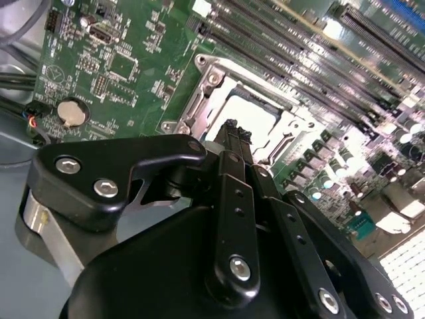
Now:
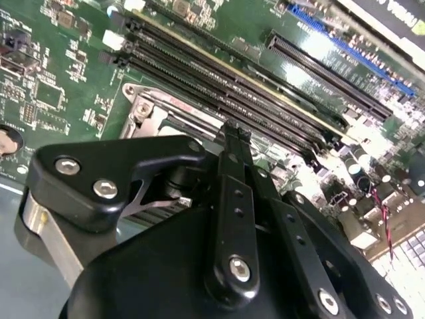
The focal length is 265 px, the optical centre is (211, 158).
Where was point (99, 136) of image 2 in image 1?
[164, 108]
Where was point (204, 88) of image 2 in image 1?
[271, 58]
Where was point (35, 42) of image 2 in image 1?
[119, 13]
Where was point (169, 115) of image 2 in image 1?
[237, 85]
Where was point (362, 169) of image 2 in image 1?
[412, 138]
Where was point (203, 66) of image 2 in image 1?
[275, 37]
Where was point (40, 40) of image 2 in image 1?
[124, 11]
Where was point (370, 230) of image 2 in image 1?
[418, 199]
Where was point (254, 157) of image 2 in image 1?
[310, 129]
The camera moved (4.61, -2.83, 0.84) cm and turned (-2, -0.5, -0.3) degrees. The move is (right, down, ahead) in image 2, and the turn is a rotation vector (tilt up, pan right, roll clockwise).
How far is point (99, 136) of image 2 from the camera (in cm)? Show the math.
In image 1: (164, 108)
Lens distortion: small
Without the rotation = (164, 108) rotated by (2, 0.5, 0.3) degrees = (166, 98)
Shift in x = 166 - 99 = 67 px
Pixels from centre = 166 - 211 = -45 px
Depth = (focal length × move right - pixels from centre × move ahead) / shift = (265 × 4.61 - (-45) × 0.84) / 67 = (1221.65 - (-37.8)) / 67 = 1259.45 / 67 = 18.8 cm
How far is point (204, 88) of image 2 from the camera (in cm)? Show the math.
In image 1: (271, 58)
Lens distortion: small
Without the rotation = (271, 58) rotated by (2, 0.5, 0.3) degrees = (275, 47)
Shift in x = 275 - 204 = 71 px
Pixels from centre = 275 - 211 = 64 px
Depth = (focal length × move right - pixels from centre × move ahead) / shift = (265 × 4.61 - 64 × 0.84) / 71 = (1221.65 - 53.76) / 71 = 1167.89 / 71 = 16.4 cm
